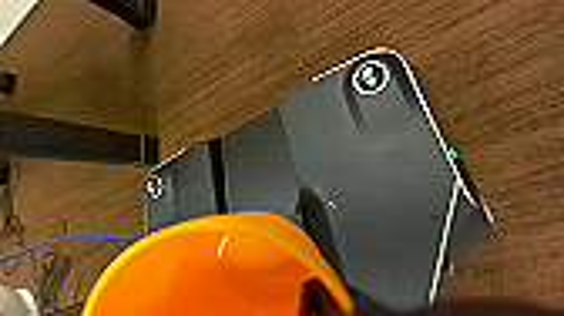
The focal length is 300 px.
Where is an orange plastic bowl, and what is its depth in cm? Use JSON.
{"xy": [243, 284], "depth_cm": 16.3}
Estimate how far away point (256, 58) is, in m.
0.87
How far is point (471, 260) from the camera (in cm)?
61.6
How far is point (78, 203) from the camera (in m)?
1.22
